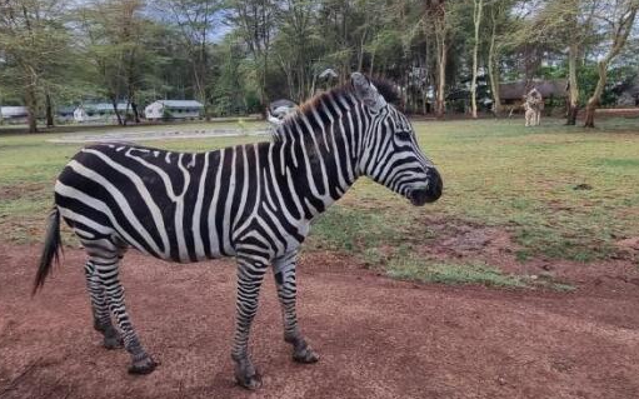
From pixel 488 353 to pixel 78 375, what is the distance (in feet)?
10.0

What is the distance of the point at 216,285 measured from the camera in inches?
194

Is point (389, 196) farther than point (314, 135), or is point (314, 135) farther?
point (389, 196)

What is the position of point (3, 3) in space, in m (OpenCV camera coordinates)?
(-6.41, -3.98, 9.03)

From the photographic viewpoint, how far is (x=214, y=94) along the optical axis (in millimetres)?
66113

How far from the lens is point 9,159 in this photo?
17.5m

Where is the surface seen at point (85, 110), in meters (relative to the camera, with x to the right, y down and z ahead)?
(-41.04, -15.62, 78.26)

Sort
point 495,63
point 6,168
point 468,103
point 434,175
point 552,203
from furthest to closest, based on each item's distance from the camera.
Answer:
point 468,103, point 495,63, point 6,168, point 552,203, point 434,175

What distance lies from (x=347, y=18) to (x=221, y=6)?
17.6 m

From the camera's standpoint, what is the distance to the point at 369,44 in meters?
45.8

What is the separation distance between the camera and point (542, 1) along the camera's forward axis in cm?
2270

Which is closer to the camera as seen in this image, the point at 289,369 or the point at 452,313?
the point at 289,369

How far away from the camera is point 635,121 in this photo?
2675 cm

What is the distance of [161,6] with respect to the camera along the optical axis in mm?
56047

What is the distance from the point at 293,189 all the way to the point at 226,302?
2.07 metres

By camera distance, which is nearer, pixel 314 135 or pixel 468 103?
pixel 314 135

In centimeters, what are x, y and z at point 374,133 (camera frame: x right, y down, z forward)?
(36, -43, 288)

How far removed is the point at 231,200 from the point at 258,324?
152 centimetres

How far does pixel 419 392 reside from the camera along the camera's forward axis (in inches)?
117

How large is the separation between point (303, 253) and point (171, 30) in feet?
198

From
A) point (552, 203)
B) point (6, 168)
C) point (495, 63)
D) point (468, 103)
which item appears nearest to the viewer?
point (552, 203)

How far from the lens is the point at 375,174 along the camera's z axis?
2959 millimetres

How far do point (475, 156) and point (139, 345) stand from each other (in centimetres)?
1319
